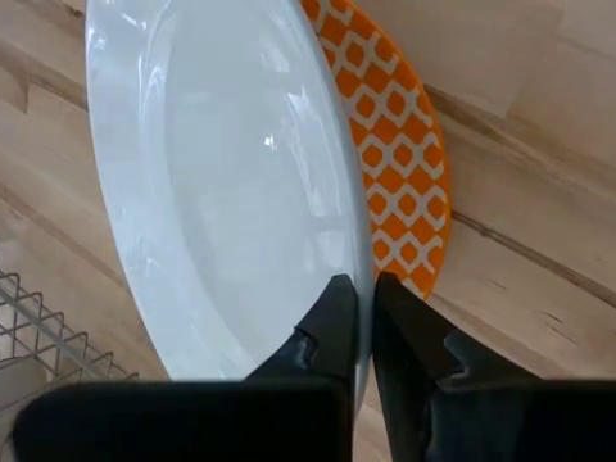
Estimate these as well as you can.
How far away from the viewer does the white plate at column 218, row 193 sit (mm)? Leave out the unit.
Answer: 185
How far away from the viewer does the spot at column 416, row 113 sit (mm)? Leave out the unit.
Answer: 189
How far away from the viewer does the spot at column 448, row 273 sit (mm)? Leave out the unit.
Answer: 212
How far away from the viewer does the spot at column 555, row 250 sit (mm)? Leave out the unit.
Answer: 187
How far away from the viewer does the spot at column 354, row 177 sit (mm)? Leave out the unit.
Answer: 94
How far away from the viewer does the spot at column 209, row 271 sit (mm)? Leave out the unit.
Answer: 200
